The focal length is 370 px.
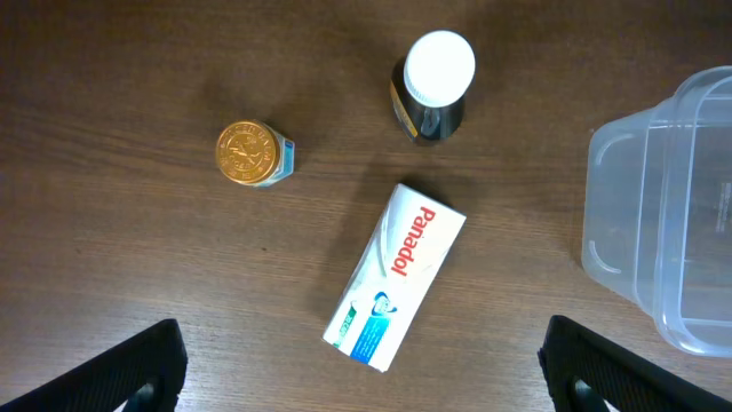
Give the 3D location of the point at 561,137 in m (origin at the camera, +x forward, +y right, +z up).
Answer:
(0.266, 0.139, 0.050)

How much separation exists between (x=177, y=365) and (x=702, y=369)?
352 mm

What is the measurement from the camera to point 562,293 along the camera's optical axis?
272 mm

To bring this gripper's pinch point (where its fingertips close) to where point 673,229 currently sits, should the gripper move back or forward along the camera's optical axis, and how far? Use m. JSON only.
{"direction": "forward", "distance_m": 0.079}

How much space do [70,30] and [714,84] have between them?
41.0 centimetres

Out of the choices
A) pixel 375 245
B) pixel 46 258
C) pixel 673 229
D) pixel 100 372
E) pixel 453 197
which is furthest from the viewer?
pixel 46 258

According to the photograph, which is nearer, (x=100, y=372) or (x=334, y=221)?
(x=100, y=372)

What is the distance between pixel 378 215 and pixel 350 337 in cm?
8.8

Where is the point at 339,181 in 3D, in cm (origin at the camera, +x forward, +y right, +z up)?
(27.7, -2.1, 1.9)

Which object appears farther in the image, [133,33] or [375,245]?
[133,33]

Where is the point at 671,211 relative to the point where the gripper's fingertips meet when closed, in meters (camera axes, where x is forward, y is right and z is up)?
(0.079, 0.145, 0.032)

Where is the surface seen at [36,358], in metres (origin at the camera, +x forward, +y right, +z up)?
(0.300, -0.270, -0.123)

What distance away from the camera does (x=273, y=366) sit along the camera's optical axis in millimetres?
289

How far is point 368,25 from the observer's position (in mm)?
270

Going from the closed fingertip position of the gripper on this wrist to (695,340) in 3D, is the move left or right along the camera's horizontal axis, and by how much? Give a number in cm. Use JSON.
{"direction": "right", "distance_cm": 15.8}

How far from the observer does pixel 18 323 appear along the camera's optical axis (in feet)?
0.980

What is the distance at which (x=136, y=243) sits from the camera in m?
0.289

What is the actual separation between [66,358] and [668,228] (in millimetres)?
422

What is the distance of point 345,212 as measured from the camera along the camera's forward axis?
278 mm

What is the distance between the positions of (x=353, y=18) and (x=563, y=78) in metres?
0.157

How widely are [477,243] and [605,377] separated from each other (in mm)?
205

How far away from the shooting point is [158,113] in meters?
0.282

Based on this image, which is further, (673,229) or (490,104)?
(490,104)

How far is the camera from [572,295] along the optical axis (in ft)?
0.893

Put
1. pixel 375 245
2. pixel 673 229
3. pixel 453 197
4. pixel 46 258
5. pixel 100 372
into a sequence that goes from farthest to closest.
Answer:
pixel 46 258
pixel 453 197
pixel 375 245
pixel 673 229
pixel 100 372

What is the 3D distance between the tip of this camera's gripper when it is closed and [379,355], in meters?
0.169

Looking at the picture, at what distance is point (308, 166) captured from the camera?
10.94 inches
